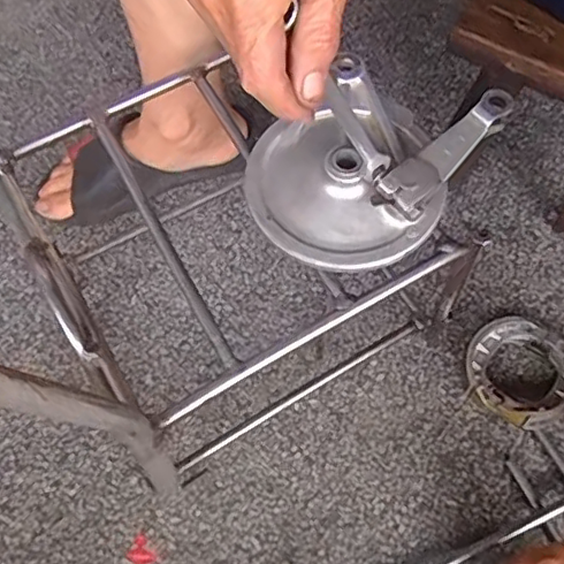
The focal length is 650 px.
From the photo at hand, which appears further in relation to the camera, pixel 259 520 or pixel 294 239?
pixel 259 520

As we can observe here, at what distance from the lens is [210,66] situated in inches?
20.00

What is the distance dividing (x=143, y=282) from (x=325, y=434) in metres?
0.238

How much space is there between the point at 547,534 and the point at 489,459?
75 mm

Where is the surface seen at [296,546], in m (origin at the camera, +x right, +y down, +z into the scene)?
(0.012, 0.225, 0.552)

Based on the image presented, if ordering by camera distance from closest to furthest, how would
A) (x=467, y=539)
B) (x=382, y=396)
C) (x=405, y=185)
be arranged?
(x=405, y=185) < (x=467, y=539) < (x=382, y=396)

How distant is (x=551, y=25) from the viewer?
54.8cm

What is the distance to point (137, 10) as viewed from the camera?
1.653 ft

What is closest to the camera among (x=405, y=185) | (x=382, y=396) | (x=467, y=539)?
(x=405, y=185)

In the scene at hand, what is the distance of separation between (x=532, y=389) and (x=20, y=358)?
48.7 centimetres

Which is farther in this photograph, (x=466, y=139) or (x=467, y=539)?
(x=467, y=539)

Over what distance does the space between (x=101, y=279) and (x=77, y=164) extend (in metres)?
0.121

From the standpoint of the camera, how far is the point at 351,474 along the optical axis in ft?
1.891

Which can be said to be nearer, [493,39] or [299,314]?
[493,39]

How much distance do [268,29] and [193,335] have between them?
1.338ft

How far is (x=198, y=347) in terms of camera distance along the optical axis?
0.632 metres

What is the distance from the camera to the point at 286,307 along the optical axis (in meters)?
0.649

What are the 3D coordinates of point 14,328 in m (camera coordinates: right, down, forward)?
(-0.263, 0.046, 0.647)

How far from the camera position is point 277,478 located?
0.577 m

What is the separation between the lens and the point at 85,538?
0.560m

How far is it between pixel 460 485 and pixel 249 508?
0.616 ft

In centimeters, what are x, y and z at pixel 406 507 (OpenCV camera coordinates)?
(10.9, 19.7, 56.5)

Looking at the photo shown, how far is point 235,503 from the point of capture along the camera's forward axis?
1.866 feet
